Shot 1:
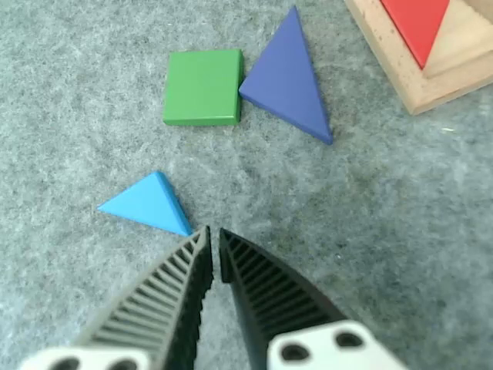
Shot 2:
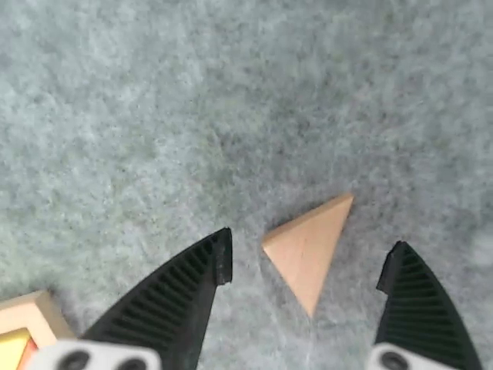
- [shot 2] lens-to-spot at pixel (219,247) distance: 0.112 metres
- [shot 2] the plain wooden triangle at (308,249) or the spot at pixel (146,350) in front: the spot at pixel (146,350)
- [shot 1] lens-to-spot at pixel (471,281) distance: 0.130 metres
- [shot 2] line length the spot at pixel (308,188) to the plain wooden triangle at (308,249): 0.022 metres
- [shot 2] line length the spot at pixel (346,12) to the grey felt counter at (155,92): 0.065 metres
